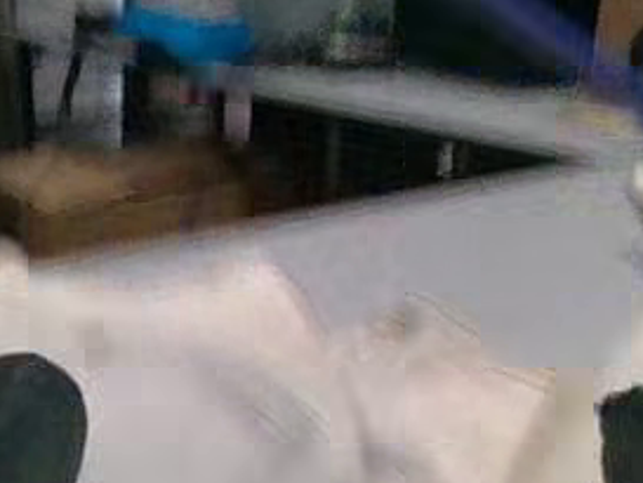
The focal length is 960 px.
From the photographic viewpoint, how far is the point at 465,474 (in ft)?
1.286

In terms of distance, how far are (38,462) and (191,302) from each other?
42.9 centimetres

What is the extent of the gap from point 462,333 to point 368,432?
0.513 ft

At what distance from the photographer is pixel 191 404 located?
33.2 cm

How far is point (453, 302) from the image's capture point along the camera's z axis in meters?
0.611

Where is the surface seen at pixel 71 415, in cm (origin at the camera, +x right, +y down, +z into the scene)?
(-2.6, 1.9, 9.9)

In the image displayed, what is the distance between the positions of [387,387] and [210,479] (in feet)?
0.587

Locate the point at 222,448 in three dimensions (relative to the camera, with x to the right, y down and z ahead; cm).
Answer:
(-3.4, 7.1, 31.9)

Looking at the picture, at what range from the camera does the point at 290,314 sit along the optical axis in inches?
19.95

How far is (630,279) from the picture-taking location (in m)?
0.667

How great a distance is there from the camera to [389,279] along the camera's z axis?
64.5 cm

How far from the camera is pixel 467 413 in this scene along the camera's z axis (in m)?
0.452

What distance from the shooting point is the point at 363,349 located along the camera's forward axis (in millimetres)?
516

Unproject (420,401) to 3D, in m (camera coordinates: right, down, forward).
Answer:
(0.047, 0.077, 0.457)

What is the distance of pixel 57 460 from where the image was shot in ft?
0.307
